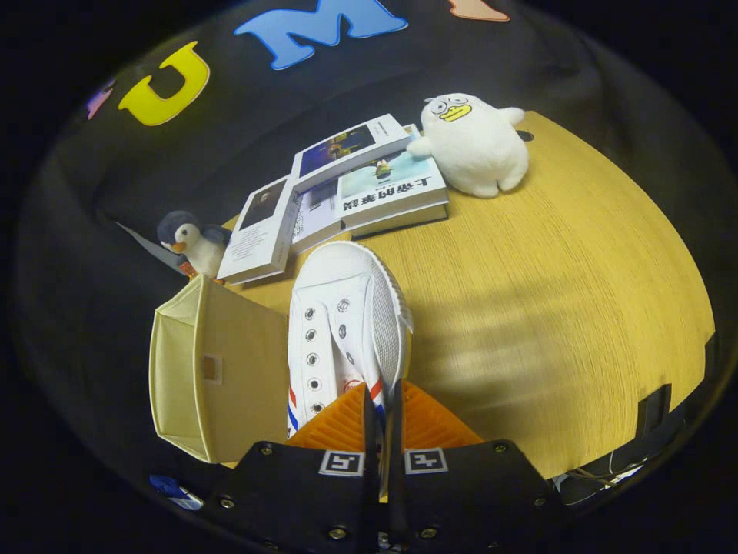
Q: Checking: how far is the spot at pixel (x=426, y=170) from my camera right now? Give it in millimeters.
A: about 335mm
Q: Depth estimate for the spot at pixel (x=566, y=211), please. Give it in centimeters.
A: about 27.6cm
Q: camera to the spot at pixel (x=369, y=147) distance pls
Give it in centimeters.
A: about 38.5cm
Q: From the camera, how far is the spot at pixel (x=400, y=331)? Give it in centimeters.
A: about 14.0cm
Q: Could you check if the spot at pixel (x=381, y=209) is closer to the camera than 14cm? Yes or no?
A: no
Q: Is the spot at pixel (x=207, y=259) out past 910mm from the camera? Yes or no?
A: no
